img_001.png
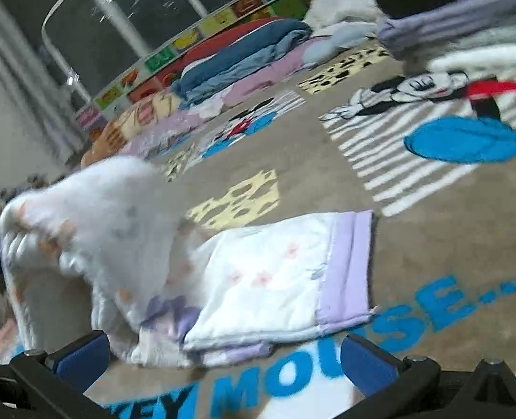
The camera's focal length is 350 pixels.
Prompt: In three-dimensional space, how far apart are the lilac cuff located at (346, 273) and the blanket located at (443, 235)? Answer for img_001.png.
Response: 6.3 cm

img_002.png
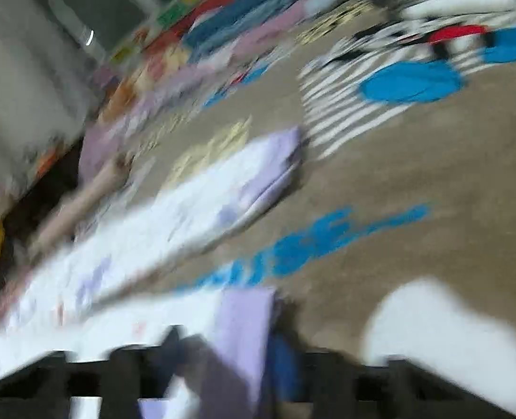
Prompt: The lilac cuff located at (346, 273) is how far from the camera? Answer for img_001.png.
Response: 19.5 cm

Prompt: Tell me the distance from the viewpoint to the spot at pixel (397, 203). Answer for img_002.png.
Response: 17.2 cm

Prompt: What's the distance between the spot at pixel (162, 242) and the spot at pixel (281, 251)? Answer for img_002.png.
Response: 11.6 cm

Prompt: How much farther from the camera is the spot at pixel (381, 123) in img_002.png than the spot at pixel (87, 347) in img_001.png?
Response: 14.0 cm

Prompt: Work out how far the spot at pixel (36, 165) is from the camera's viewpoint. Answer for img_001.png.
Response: 187.4 cm

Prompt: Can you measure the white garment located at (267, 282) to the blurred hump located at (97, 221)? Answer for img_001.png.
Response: 10.8 cm

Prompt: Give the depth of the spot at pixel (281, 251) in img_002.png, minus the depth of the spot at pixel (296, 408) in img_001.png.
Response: 5.3 cm

